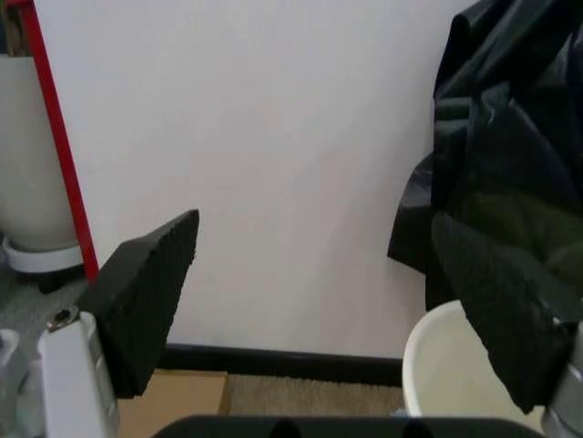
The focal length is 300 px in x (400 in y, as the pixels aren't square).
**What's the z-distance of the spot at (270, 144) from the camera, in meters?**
0.447 meters

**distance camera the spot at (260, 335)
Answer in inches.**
21.3 inches

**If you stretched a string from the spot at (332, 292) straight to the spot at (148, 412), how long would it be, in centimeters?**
32.8 centimeters

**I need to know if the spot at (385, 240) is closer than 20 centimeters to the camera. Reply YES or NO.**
NO

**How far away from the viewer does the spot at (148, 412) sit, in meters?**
0.467 meters

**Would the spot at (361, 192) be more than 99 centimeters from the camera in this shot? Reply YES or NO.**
NO

